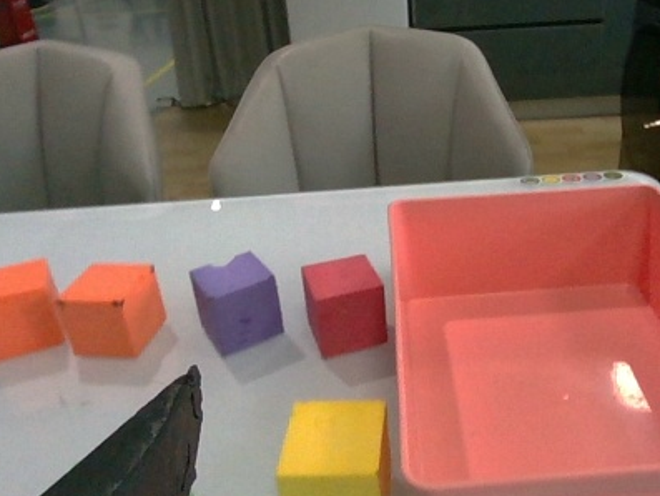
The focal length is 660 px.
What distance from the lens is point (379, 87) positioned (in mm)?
1052

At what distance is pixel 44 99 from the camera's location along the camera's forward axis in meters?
1.130

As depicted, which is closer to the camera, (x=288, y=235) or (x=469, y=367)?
(x=469, y=367)

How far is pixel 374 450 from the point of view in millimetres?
388

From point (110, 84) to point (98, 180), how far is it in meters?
0.155

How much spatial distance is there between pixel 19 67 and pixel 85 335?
711mm

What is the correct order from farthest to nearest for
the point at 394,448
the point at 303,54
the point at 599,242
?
the point at 303,54
the point at 599,242
the point at 394,448

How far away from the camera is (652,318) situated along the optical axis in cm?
56.4

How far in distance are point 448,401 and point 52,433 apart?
304mm

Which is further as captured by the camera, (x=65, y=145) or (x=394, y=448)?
(x=65, y=145)

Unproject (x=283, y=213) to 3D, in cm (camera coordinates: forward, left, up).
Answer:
(84.0, 5.7, 4.3)

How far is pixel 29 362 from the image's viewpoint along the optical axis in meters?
0.615

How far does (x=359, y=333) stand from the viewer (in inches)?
22.42

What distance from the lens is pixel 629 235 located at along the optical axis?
1.939ft

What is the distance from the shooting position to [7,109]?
1.129m

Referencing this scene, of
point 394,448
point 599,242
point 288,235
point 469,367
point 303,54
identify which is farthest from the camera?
point 303,54

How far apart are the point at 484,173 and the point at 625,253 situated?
0.416 meters

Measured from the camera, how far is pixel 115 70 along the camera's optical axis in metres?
1.076

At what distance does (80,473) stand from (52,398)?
0.532 metres

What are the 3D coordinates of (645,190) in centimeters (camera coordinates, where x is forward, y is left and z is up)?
(57.2, -28.5, 5.2)

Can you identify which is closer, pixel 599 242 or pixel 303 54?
pixel 599 242

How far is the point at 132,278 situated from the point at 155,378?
0.090m

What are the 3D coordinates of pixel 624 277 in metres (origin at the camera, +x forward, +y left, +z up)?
(0.610, -0.282, -0.028)
